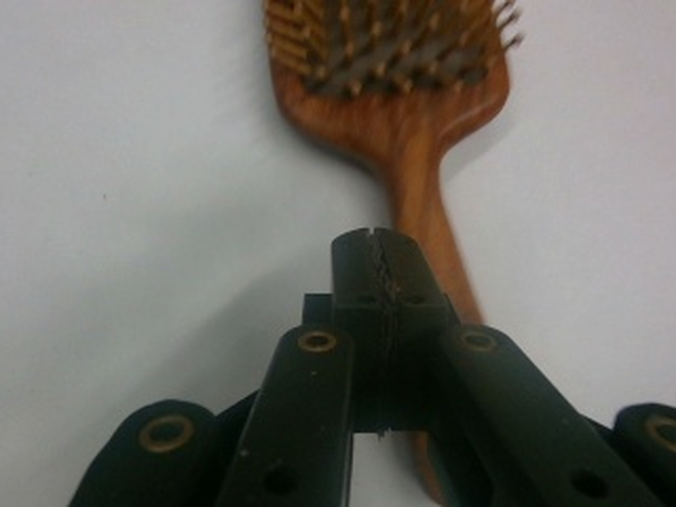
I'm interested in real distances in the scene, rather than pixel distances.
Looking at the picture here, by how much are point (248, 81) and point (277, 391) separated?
0.141m

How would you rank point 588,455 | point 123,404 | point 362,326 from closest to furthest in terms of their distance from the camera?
point 588,455, point 362,326, point 123,404

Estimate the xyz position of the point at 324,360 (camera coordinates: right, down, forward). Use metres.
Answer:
(-0.002, 0.016, 0.068)

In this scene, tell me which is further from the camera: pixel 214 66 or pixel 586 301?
pixel 214 66

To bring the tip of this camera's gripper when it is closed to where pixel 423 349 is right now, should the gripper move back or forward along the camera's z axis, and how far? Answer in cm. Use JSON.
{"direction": "back", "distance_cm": 3.6}

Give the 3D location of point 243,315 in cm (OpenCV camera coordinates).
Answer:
(-3.0, 2.0, 14.5)

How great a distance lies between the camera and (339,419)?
5.6cm

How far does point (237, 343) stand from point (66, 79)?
0.121 metres

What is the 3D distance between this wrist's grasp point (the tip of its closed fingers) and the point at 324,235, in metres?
0.044

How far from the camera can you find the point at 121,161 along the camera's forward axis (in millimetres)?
160

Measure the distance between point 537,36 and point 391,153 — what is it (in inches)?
3.57

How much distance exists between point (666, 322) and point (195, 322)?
0.498ft

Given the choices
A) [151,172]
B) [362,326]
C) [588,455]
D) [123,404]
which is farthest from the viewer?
[151,172]

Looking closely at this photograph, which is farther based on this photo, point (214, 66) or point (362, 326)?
point (214, 66)

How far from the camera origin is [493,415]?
57 millimetres

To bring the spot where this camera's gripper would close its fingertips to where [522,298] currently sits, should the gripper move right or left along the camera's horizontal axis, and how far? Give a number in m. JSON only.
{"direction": "right", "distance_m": 0.053}

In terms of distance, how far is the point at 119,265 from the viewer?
0.486ft

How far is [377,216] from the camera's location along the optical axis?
0.157m

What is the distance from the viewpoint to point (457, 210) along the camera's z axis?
0.159 metres

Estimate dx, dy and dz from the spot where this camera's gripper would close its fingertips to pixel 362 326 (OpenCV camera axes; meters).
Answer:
(-0.003, 0.005, -0.036)

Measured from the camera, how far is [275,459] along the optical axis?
0.165ft

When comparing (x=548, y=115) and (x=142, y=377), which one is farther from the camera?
(x=548, y=115)

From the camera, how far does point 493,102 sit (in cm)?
15.4

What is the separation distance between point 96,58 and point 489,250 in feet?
0.533

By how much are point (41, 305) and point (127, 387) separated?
4.0 cm

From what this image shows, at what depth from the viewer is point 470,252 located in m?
0.155

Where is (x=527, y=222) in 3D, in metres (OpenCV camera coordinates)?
(0.065, -0.011, 0.159)
